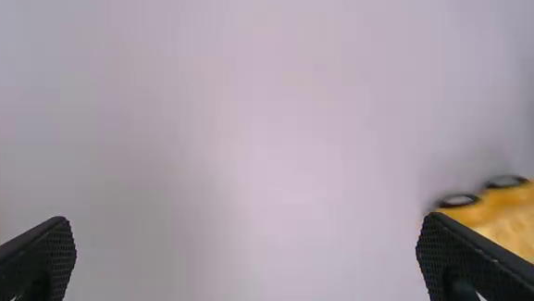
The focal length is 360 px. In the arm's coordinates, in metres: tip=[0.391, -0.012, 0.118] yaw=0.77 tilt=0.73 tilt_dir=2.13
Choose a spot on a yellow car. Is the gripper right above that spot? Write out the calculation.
Yellow car: pixel (503, 219)
Where the gripper would land: (205, 214)
Error right in the image ~ 0.205 m
Error up in the image ~ -0.007 m
Image right, in the arm's axes = (cos(yaw), sin(yaw)) = (cos(0.77), sin(0.77)) = (0.718, 0.696)
Image up, in the arm's axes = (-sin(yaw), cos(yaw)) = (-0.696, 0.718)
Move = error right * image right + error up * image up = 0.205 * (0.718, 0.696) + (-0.007) * (-0.696, 0.718) = (0.152, 0.138) m
New position = tip + move = (0.391, -0.012) + (0.152, 0.138) = (0.543, 0.126) m
Distance to move = sqrt(0.152**2 + 0.138**2) = 0.205 m
Lined up (within 0.02 m)? 0.205 >= 0.02, so no
